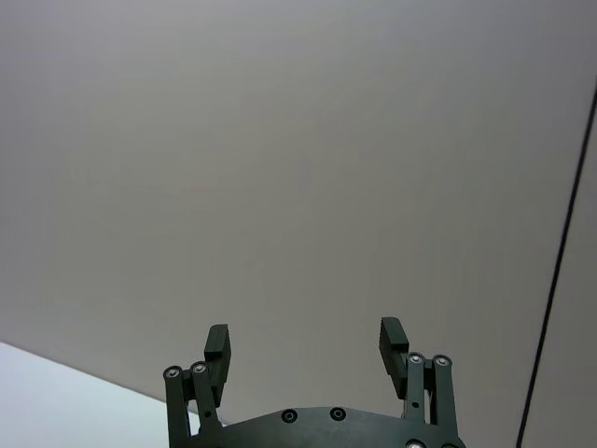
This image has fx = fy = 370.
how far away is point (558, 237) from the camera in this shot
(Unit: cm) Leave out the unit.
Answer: 33
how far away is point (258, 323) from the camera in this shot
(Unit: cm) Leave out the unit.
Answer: 44
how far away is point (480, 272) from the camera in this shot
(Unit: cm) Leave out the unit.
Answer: 36
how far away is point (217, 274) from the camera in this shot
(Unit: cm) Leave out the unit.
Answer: 45
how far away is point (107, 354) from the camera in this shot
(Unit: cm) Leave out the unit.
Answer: 51
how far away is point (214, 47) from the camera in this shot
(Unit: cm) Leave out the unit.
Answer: 42
